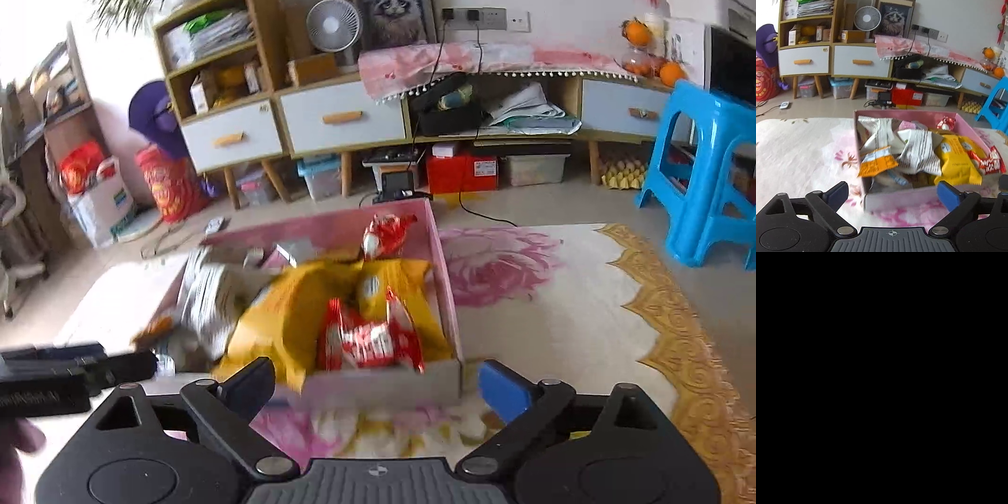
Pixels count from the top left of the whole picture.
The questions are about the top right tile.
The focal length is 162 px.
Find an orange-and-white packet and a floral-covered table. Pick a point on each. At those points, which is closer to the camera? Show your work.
Orange-and-white packet: pixel (877, 164), depth ≈ 19.6 cm
Floral-covered table: pixel (785, 154), depth ≈ 24.8 cm
Depths: 19.6 < 24.8
Answer: orange-and-white packet
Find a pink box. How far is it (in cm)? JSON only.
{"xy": [900, 197], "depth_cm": 18.9}
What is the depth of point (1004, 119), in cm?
91.0
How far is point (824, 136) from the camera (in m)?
0.303
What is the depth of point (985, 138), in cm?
40.3
